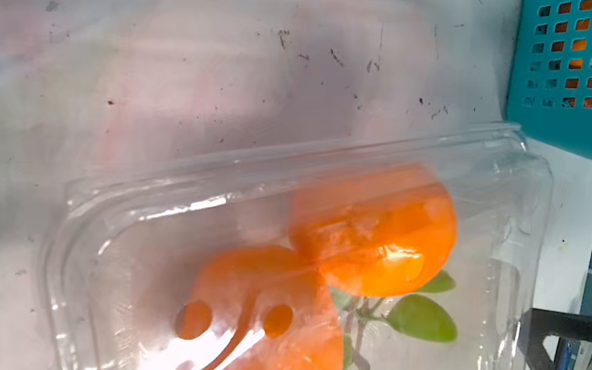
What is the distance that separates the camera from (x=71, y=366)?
0.481ft

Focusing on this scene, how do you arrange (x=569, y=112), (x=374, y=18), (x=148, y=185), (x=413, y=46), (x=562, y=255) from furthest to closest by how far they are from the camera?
(x=562, y=255), (x=569, y=112), (x=413, y=46), (x=374, y=18), (x=148, y=185)

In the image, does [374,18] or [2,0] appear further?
[374,18]

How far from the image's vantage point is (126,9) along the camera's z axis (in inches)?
5.53

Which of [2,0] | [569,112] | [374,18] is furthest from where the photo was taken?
[569,112]

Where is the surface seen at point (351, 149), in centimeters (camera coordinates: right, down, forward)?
(2.8, -1.5, 21.4)

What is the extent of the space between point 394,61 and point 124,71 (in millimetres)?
134

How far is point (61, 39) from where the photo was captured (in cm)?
13.1

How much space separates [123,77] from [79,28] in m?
0.017

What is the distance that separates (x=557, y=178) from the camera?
0.411 m

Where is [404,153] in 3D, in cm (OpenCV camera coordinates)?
(6.0, -1.5, 24.1)

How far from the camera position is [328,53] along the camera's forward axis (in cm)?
19.5

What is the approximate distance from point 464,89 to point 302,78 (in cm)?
13.3

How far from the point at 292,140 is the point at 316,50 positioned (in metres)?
0.037

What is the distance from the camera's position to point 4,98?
125mm

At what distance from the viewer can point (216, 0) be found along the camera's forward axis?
15.8 centimetres

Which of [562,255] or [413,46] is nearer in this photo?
[413,46]

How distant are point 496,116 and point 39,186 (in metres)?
0.278

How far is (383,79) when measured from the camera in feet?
0.724

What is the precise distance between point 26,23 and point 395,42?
158 mm

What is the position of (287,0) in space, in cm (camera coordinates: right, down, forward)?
(-0.3, -6.7, 17.7)

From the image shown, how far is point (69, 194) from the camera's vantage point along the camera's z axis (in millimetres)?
139

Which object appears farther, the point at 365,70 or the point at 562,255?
the point at 562,255
